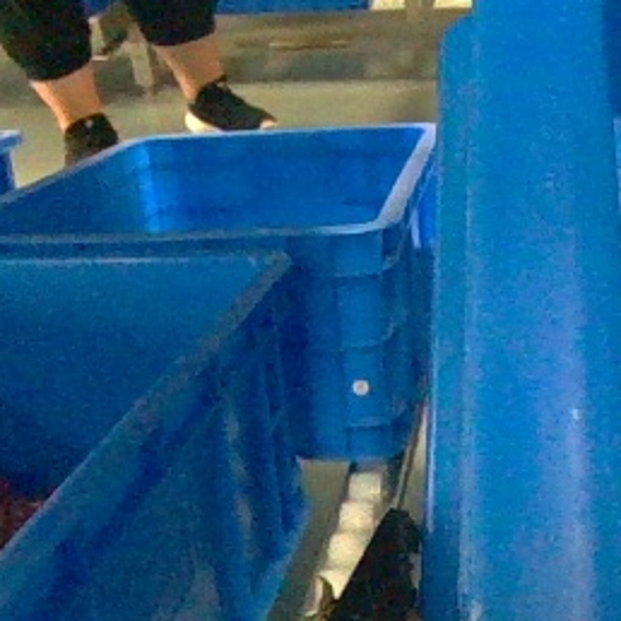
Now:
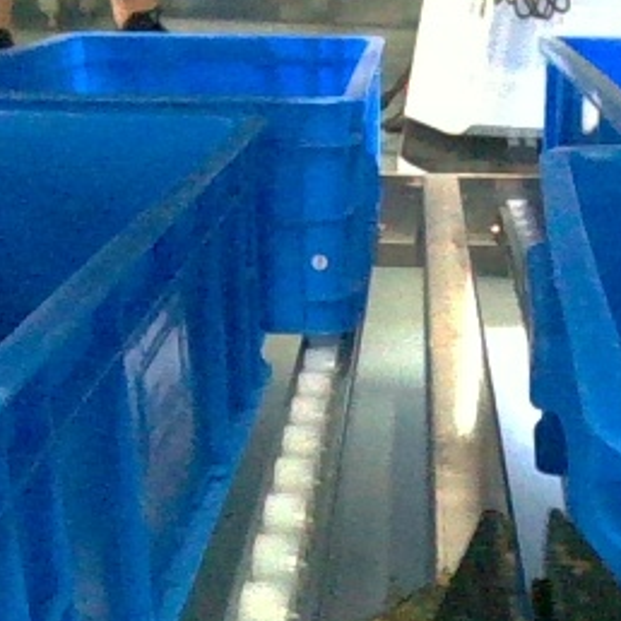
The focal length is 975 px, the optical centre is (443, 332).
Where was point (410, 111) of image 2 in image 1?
hidden
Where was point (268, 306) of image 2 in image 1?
[308, 433]
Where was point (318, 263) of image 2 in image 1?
[359, 388]
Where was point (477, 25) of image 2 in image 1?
hidden
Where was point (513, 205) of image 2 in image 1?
hidden
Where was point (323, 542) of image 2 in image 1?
out of view
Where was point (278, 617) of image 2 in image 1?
out of view
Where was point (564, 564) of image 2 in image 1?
on the gripper
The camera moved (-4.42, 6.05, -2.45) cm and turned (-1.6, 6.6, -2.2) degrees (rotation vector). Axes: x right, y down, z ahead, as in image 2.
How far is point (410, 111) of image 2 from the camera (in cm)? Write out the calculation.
Match in image 1: hidden, so can't triangulate
Estimated depth ~ 139.6 cm
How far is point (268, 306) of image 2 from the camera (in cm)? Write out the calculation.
Match in image 1: (308, 433)
Lens distortion: small
With the camera's turn undone = (308, 433) rotated by (1.6, -6.6, 2.2) degrees = (188, 400)
Parallax in y = 400 - 306 = 94 px
Pixels from centre = 400 - 332 = 68 px
Depth = (focal length * move down - pixels from centre * move ahead) / parallax = (975 * 6.05 - 68 * (-2.45)) / 94 = (5898.75 - (-166.6)) / 94 = 6065.35 / 94 = 64.5 cm
